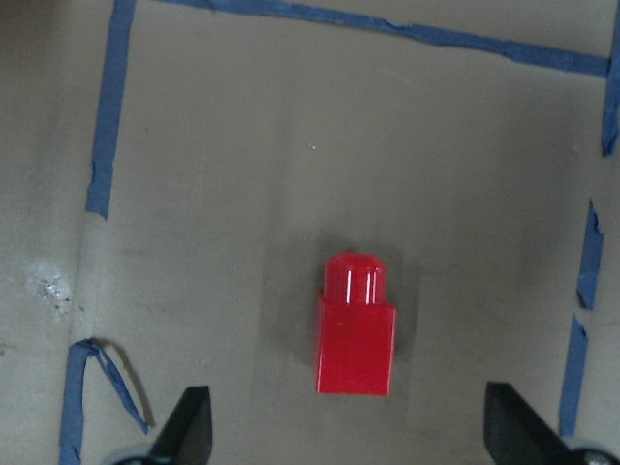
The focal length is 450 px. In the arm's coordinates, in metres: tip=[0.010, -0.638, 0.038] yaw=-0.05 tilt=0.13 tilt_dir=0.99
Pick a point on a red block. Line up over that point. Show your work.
Red block: pixel (356, 317)
Going straight down, the gripper lands at: (340, 382)
Offset right in the picture ≈ 0.007 m
Offset up in the picture ≈ 0.025 m
Picture right, in the arm's axes = (cos(yaw), sin(yaw)) = (cos(-0.05), sin(-0.05)) = (0.999, -0.050)
Picture up, in the arm's axes = (-sin(yaw), cos(yaw)) = (0.050, 0.999)
Move = offset right × picture right + offset up × picture up = 0.007 × (0.999, -0.050) + 0.025 × (0.050, 0.999) = (0.008, 0.025) m
Target = tip + move = (0.010, -0.638) + (0.008, 0.025) = (0.018, -0.613) m
Distance to move = √(0.008² + 0.025²) = 0.026 m
Lined up before moving (within 0.02 m)? 0.026 ≥ 0.02, so no
